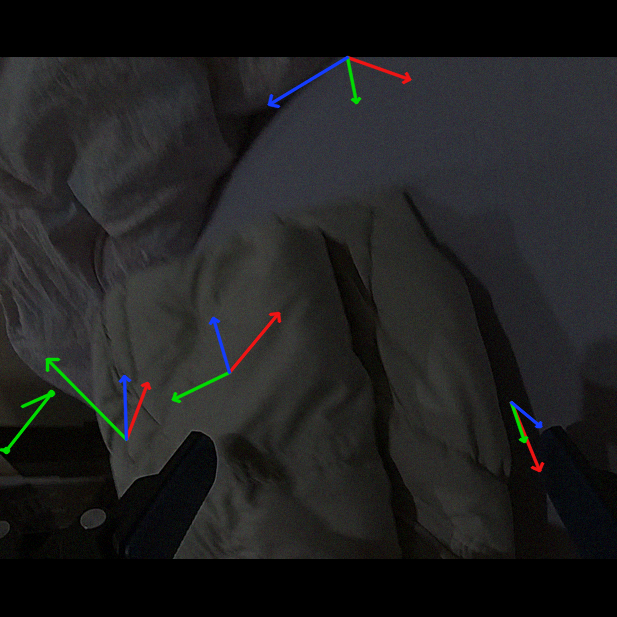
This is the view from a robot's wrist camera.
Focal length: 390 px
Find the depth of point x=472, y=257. Around 151 mm.
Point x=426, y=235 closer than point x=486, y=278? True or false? False.
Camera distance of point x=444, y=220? Around 164 mm.
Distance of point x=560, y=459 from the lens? Around 80 mm.
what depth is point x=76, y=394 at Around 750 mm.
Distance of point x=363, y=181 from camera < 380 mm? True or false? True.
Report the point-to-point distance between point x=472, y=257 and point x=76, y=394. Around 872 mm.
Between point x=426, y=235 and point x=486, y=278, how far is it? Around 38 mm.
